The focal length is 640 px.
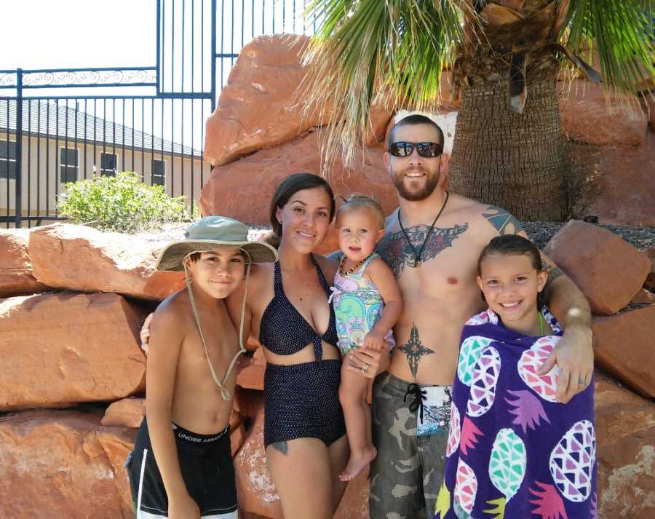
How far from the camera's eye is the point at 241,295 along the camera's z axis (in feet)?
9.92

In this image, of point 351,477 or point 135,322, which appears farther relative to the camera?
point 135,322

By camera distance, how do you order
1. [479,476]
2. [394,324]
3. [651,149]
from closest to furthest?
[479,476], [394,324], [651,149]

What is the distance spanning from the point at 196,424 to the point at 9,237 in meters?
2.61

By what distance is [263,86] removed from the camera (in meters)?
7.20

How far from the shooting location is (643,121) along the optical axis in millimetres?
7055

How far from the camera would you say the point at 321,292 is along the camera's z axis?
3.07 meters

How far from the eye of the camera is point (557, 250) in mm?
3512

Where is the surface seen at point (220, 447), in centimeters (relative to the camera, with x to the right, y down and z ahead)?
(-49, 86, 293)

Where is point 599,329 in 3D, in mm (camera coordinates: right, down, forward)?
(1451, 373, 3422)

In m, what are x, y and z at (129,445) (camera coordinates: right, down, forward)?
(-1.31, 1.23, 4.23)

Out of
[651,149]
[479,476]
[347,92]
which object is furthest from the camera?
[651,149]

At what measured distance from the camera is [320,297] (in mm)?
3051

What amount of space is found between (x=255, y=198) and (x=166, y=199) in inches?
67.9

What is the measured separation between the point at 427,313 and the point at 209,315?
1.00m

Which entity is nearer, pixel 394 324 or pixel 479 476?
pixel 479 476

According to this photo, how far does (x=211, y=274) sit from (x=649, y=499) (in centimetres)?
262

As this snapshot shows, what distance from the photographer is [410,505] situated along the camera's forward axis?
291 centimetres

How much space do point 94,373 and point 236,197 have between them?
3140 mm

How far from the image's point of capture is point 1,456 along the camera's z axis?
4.54 m

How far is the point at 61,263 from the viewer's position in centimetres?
439

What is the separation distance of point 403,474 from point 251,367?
1.48m

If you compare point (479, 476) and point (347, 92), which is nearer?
point (479, 476)
